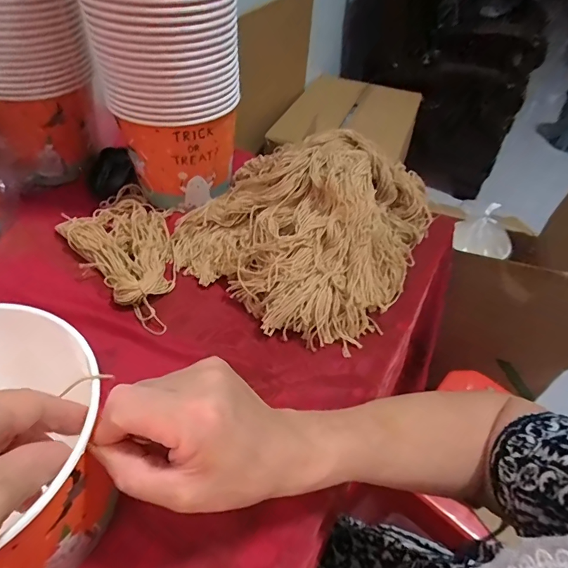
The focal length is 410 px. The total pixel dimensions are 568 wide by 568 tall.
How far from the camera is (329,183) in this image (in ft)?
1.490

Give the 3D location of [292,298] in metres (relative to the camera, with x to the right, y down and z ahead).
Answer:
(0.008, 0.015, 0.430)

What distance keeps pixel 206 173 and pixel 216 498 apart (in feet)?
1.396

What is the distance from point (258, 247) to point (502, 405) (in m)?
0.276

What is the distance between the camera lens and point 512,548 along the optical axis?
9.27 inches

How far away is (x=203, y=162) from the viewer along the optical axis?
53.3cm

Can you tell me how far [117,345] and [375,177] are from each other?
0.360 metres

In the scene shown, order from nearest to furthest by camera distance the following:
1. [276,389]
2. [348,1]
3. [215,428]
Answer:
1. [215,428]
2. [276,389]
3. [348,1]

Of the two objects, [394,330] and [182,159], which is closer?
[394,330]

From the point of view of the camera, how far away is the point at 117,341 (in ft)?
1.406

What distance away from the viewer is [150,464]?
0.719 feet

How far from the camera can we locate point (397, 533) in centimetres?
52.5

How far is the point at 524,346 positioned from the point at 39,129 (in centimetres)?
93.7

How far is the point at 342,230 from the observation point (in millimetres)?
441

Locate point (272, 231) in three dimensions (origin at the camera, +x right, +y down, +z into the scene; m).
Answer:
(-0.013, -0.058, 0.456)

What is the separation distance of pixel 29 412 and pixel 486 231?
112.3 cm

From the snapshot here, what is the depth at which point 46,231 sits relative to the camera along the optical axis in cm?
53.9

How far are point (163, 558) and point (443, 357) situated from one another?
30.25 inches

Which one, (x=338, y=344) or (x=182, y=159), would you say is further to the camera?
(x=182, y=159)

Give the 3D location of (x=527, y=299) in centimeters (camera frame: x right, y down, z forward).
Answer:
(44.4, 2.8, 75.3)

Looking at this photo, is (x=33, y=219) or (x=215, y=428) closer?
(x=215, y=428)

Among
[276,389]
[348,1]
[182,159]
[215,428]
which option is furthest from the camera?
[348,1]

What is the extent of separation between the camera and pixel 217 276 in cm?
47.8
